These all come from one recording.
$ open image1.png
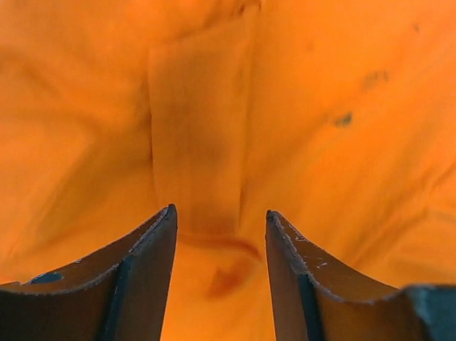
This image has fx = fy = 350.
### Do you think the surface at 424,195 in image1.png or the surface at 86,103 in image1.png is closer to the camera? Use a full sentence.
Comparing the surface at 424,195 in image1.png with the surface at 86,103 in image1.png, the nearer to the camera is the surface at 86,103 in image1.png.

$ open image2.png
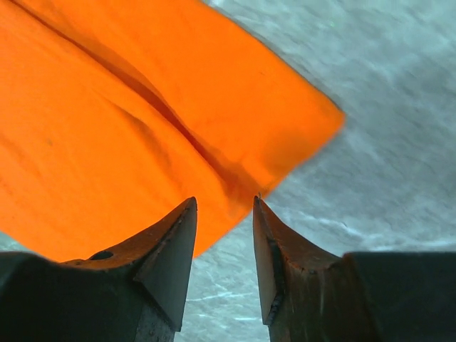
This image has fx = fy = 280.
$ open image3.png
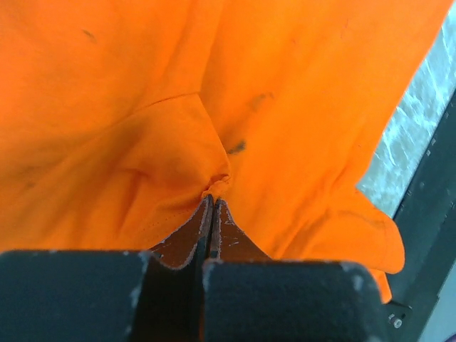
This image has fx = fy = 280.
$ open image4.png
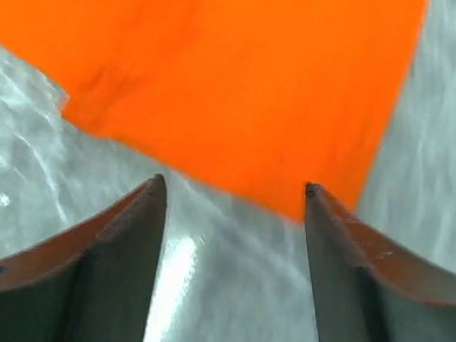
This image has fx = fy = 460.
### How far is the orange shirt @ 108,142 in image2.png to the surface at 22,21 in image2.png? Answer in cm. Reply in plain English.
Straight-line distance, the orange shirt @ 108,142 in image2.png to the surface at 22,21 in image2.png: 9.1 centimetres.

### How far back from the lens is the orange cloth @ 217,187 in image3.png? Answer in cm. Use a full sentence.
The range from the camera to the orange cloth @ 217,187 in image3.png is 15.9 centimetres.

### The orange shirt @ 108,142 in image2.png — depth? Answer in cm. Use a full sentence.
Judging by eye, the orange shirt @ 108,142 in image2.png is 21.8 centimetres from the camera.

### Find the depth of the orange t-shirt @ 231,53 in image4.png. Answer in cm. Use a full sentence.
The distance between the lens and the orange t-shirt @ 231,53 in image4.png is 30.1 centimetres.

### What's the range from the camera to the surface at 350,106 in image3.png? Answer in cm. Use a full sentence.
Judging by eye, the surface at 350,106 in image3.png is 21.0 centimetres from the camera.

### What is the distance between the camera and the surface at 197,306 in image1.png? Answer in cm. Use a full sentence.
The surface at 197,306 in image1.png lies at roughly 22.9 centimetres from the camera.

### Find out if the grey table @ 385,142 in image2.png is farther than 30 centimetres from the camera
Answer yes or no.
No.

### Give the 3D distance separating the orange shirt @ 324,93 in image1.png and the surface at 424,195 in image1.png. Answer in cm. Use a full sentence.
The Euclidean distance from the orange shirt @ 324,93 in image1.png to the surface at 424,195 in image1.png measures 10.9 centimetres.

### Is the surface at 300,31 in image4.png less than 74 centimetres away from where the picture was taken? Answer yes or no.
Yes.

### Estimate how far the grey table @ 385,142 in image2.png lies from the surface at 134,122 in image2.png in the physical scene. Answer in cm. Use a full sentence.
Going straight from the surface at 134,122 in image2.png to the grey table @ 385,142 in image2.png covers 17.3 centimetres.

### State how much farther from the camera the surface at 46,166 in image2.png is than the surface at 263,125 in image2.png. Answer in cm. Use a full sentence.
The additional distance from the camera to the surface at 46,166 in image2.png, beyond the surface at 263,125 in image2.png, is 5.8 centimetres.

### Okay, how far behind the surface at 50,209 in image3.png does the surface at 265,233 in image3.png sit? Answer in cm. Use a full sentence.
The front-to-back separation from the surface at 50,209 in image3.png back to the surface at 265,233 in image3.png is 7.0 centimetres.

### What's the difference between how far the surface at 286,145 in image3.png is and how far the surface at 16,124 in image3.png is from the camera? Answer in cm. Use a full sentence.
The difference in camera distance, the surface at 286,145 in image3.png minus the surface at 16,124 in image3.png, is 6.8 centimetres.

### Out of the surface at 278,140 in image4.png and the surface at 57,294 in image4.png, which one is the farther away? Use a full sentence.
Of the surface at 278,140 in image4.png and the surface at 57,294 in image4.png, the one with the larger depth is the surface at 278,140 in image4.png.

